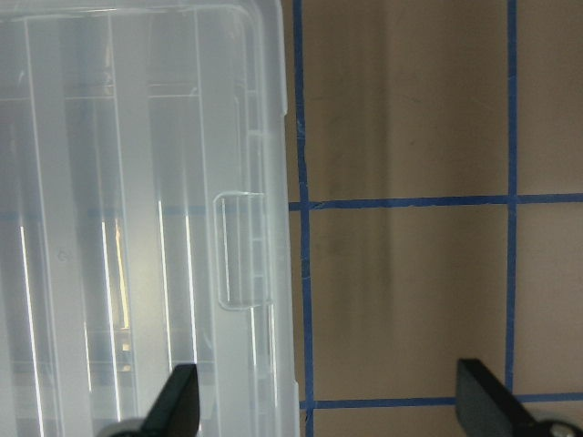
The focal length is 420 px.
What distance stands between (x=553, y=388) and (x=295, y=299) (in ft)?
1.076

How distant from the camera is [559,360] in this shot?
0.501 m

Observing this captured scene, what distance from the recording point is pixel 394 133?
477 millimetres

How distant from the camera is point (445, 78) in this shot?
1.544ft

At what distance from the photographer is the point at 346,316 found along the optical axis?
0.498 meters

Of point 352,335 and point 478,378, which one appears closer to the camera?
point 478,378

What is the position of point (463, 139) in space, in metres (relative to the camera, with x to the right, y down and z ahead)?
(0.191, -0.089, 0.477)

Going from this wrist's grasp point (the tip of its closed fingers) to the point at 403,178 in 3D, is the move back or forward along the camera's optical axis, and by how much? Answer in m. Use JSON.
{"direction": "forward", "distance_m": 0.322}

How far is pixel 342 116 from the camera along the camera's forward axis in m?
0.475

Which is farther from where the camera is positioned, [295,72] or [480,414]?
[295,72]

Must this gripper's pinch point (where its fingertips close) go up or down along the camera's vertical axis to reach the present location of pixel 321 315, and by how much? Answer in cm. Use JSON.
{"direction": "down", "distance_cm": 5.6}

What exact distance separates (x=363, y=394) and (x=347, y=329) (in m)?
0.083

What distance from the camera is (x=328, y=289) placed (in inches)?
19.47

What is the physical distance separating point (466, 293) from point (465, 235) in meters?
0.069

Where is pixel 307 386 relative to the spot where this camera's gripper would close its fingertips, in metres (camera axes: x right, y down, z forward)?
(0.005, 0.143, 0.346)

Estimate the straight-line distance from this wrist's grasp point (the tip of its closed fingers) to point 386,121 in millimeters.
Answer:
369

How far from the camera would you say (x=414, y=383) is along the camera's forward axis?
50.6 centimetres

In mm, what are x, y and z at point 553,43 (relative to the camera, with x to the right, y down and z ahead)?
(288, -194, 466)

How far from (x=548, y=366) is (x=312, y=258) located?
0.311m

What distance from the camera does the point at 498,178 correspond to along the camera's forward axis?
481mm

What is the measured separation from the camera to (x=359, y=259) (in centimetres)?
49.1

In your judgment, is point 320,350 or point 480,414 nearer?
point 480,414

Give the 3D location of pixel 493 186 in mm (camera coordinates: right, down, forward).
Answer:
(227, -37, 482)

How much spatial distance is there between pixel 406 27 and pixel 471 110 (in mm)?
116

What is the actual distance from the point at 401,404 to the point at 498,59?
41.4cm
